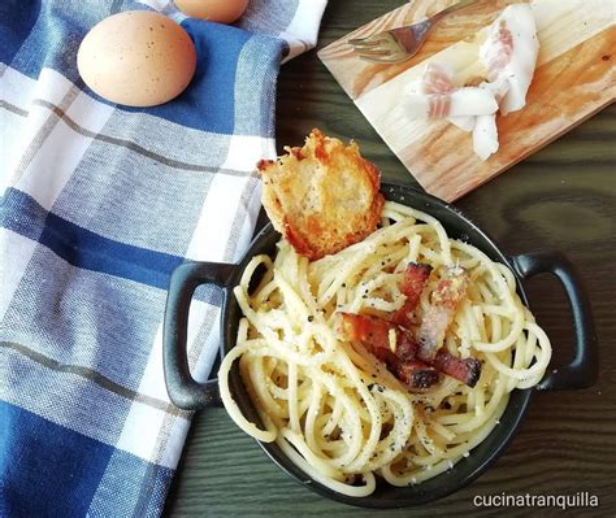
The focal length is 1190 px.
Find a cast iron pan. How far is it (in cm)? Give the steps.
Pixel: (455, 229)
Opposite edges: (163, 345), (595, 353)
Apparent span = √((595 − 163)² + (353 − 345)²) = 432 px
Physical span ≈ 19.5 cm
Depth = focal length × physical span / apparent span = 1190 × 19.5 / 432 = 53.7 cm
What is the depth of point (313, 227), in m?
0.58
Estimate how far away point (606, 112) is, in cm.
67.5
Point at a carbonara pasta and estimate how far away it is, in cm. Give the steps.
Pixel: (351, 381)
Opposite edges: (218, 375), (546, 336)
Apparent span = √((546 − 218)² + (375 − 336)²) = 330 px
Physical span ≈ 15.1 cm
Depth = focal length × physical span / apparent span = 1190 × 15.1 / 330 = 54.5 cm
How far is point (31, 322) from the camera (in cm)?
60.1
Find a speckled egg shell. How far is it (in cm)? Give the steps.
Pixel: (137, 59)
Opposite edges: (77, 57), (195, 60)
Apparent span = √((195 − 77)² + (60 − 57)²) = 118 px
Physical span ≈ 6.4 cm
Depth = focal length × physical span / apparent span = 1190 × 6.4 / 118 = 64.5 cm
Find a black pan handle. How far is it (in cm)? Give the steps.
Pixel: (179, 330)
Opposite edges: (183, 408), (192, 262)
Apparent span = √((192 − 183)² + (408 − 262)²) = 146 px
Physical span ≈ 6.6 cm
Depth = focal length × physical span / apparent span = 1190 × 6.6 / 146 = 53.8 cm
